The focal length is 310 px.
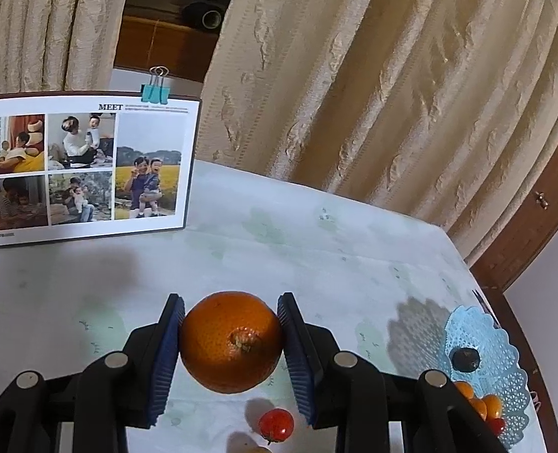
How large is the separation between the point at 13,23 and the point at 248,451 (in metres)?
0.650

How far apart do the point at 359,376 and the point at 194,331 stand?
5.6 cm

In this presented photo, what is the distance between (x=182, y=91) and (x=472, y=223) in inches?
39.69

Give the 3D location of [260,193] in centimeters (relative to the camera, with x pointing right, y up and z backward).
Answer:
(-2.6, 4.6, -42.5)

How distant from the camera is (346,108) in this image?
0.626 m

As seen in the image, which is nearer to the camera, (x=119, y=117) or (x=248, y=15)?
(x=119, y=117)

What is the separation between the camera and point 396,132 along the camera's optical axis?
687 mm

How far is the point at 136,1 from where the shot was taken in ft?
1.618

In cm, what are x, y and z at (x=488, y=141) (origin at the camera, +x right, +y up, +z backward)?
(66.3, 25.2, -76.3)

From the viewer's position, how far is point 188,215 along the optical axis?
34.8 cm

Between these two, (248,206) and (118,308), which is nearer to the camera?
(118,308)

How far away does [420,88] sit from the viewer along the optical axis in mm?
612

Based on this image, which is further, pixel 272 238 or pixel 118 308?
pixel 272 238

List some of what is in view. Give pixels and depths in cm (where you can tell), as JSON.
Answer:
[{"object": "blue lattice basket", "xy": [499, 373]}, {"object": "photo board", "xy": [55, 171], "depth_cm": 21.4}, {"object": "large orange", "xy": [232, 342], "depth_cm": 9.5}, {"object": "red cherry tomato", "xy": [277, 424], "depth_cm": 19.6}]

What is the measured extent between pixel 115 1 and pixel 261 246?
0.479m

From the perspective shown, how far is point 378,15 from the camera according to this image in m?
0.511

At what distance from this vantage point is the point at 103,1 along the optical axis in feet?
1.102

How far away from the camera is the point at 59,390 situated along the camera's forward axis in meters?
0.061
